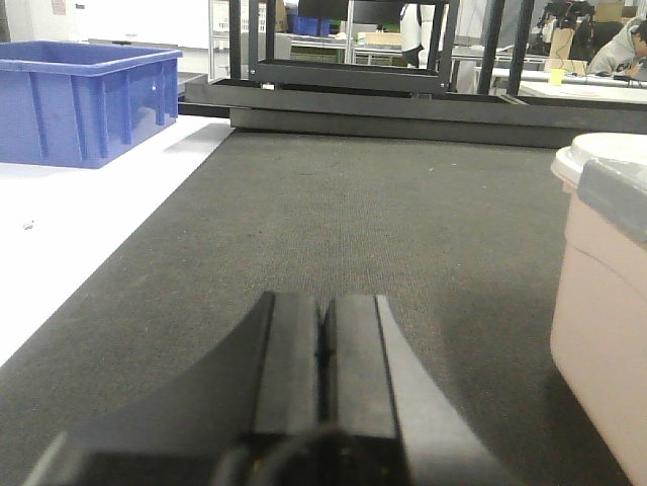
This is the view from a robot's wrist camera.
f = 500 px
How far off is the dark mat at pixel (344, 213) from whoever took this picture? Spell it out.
sixty-one centimetres
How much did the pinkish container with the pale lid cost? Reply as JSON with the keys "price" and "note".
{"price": null, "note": "The photo doesn't show what the container cost, so I can't tell."}
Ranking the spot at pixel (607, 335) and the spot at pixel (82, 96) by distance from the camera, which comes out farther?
the spot at pixel (82, 96)
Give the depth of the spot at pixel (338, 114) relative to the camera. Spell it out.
one hundred centimetres
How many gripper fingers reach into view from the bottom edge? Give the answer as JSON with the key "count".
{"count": 2}
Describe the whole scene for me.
A gripper points out over a dark mat on a white surface, with a blue plastic bin at the back left and a pinkish container with a pale lid at the right edge. Behind the mat is a dark metal frame. Further back is a cluttered room that looks like a workshop or lab, with a person leaning over a table at the upper right.
